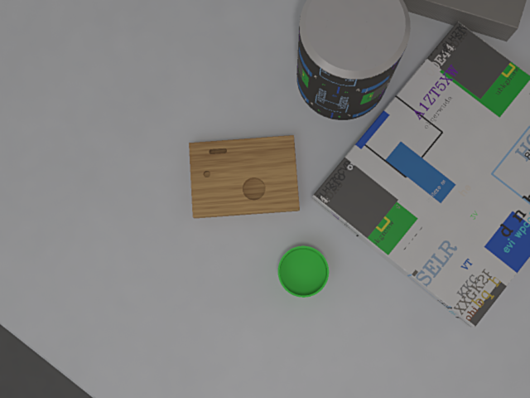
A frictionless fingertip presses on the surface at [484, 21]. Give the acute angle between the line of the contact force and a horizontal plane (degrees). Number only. 2
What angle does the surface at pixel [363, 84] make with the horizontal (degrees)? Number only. 90
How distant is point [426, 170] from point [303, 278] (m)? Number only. 0.13
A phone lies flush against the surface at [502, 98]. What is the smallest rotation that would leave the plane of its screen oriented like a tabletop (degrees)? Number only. 0
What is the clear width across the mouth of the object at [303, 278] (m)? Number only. 0.04
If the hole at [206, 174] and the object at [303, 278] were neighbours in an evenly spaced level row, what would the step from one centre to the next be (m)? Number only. 0.11
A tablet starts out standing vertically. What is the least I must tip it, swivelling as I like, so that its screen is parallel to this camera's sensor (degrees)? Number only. 81
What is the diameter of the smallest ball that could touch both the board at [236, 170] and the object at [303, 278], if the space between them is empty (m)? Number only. 0.03
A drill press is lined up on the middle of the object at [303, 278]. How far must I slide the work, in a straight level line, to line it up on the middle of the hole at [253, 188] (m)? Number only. 0.08
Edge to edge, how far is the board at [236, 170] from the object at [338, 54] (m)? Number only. 0.03
